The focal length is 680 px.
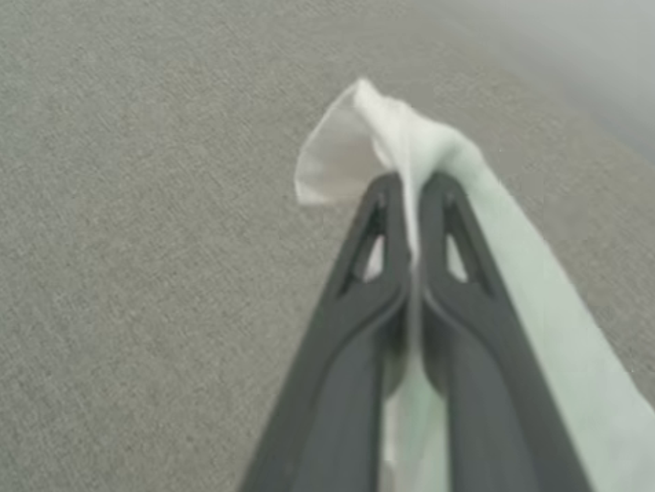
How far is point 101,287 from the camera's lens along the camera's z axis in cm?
32.9

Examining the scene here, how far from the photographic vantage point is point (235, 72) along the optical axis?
0.42 m

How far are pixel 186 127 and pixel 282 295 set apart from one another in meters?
0.12

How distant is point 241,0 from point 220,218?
19.6 cm

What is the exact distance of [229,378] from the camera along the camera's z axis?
0.989 feet

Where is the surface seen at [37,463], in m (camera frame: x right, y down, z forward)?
(-0.112, 0.084, 0.288)

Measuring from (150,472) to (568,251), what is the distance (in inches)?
8.52

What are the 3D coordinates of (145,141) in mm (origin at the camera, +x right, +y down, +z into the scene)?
(-100, -59, 380)

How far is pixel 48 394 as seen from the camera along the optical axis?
0.30 m

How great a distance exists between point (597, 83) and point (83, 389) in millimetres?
491

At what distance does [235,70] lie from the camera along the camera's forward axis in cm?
41.5

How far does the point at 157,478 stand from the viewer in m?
0.28

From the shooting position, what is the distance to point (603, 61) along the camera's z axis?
0.56m

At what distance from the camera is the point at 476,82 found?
422 mm

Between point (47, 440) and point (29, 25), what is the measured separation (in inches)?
11.03

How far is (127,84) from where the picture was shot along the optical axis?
1.337 ft

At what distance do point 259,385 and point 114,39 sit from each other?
0.26 m

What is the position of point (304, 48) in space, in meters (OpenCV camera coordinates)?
(-0.015, -0.129, 0.432)
